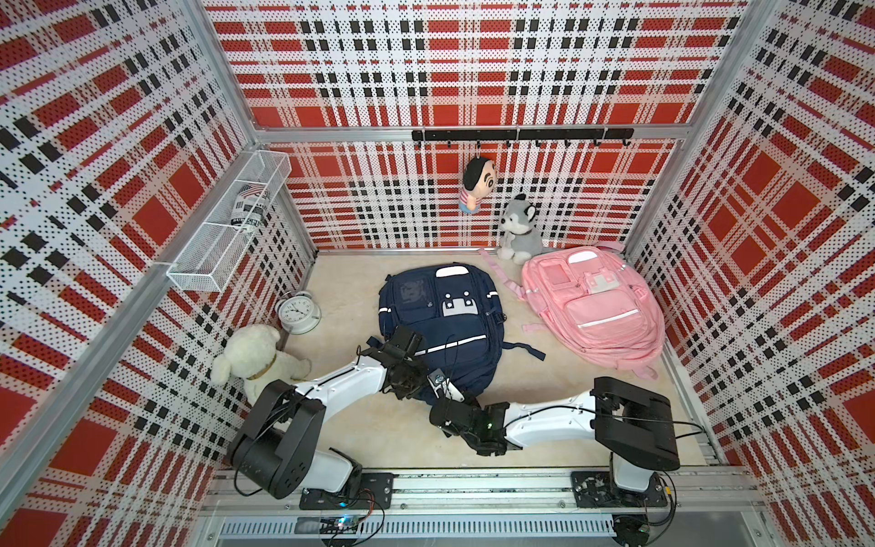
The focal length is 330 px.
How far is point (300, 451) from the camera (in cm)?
43.5
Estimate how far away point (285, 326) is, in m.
1.010
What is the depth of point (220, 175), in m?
0.808
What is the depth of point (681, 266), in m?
0.995
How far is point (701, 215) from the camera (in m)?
0.912
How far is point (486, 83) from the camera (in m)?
0.833
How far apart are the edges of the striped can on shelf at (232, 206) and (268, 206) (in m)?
0.072
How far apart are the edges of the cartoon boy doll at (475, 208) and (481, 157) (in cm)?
14.8
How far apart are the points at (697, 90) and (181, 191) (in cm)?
122.8
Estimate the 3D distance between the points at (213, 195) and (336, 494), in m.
0.696
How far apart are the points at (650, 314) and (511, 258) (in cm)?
47.0
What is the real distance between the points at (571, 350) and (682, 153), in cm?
64.3
